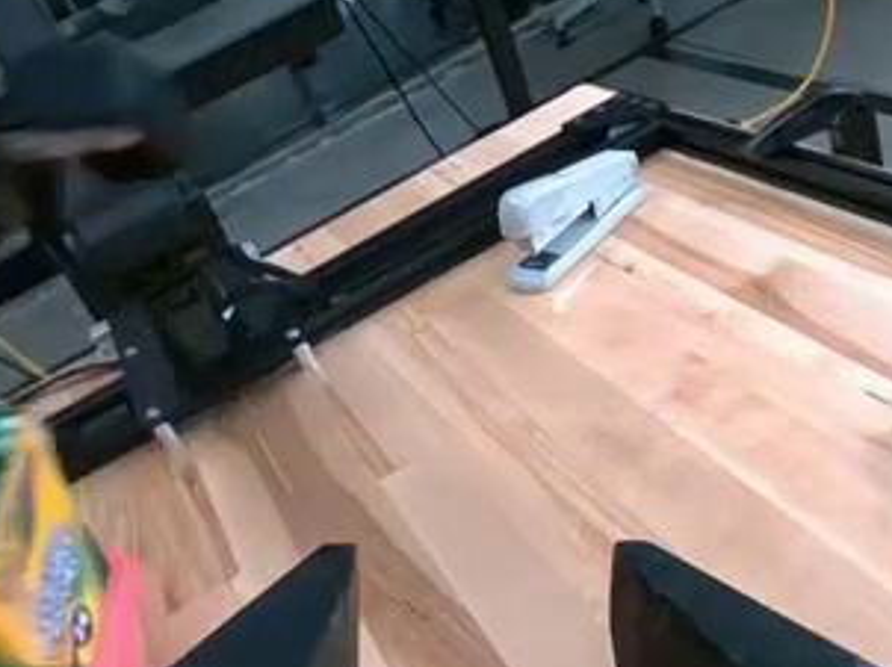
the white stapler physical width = 0.056 metres
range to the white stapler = 0.627 metres
